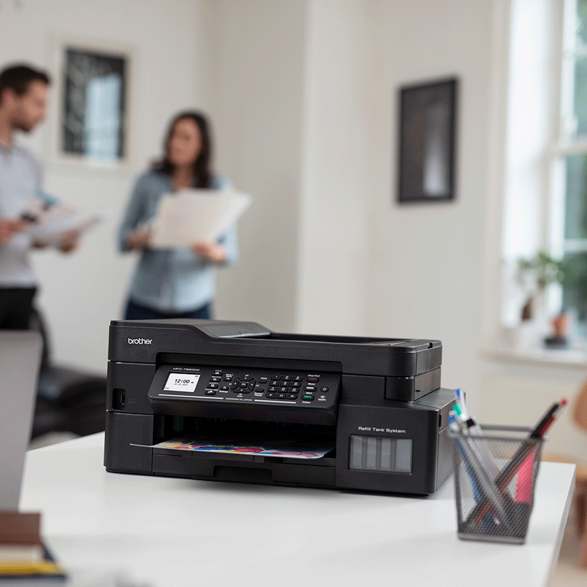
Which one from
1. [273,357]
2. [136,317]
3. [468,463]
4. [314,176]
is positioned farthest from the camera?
[314,176]

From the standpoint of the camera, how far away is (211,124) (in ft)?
13.9

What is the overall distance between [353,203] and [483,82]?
849mm

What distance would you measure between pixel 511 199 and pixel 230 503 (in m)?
2.81

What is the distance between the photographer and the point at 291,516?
3.18 ft

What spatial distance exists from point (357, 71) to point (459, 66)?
0.54 m

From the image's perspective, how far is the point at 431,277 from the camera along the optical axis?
12.1ft

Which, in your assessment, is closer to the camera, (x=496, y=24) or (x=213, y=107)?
(x=496, y=24)

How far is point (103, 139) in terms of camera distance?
4.04m

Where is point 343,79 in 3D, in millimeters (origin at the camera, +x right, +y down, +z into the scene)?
(247, -1061, 3801)

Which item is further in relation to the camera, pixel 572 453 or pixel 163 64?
pixel 163 64

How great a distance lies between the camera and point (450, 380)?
3.64 metres

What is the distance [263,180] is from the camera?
154 inches

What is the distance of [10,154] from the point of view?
2.92 m

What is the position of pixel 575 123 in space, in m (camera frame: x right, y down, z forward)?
(1.30, -0.78, 3.54)

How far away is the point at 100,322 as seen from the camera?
4066 mm

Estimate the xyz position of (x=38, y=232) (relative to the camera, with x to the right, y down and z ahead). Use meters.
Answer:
(-0.92, -0.22, 2.78)

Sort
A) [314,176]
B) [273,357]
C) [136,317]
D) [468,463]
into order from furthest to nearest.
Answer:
1. [314,176]
2. [136,317]
3. [273,357]
4. [468,463]

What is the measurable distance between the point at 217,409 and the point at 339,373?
18 centimetres

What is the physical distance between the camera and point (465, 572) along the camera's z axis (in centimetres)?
78

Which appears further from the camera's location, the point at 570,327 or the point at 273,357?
the point at 570,327

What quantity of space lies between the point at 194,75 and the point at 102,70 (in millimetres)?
513

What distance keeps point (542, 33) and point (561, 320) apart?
133 cm
